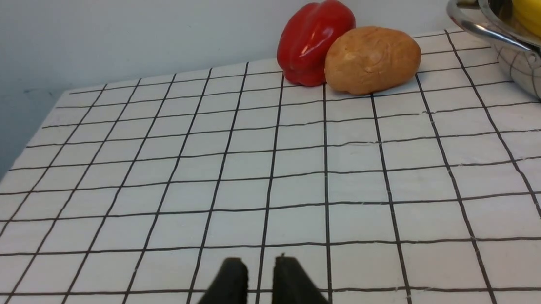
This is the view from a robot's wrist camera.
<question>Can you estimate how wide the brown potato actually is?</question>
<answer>61 mm wide.</answer>
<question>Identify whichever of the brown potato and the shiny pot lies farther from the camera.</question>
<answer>Looks like the brown potato.</answer>
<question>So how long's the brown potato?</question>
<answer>close to 89 mm</answer>
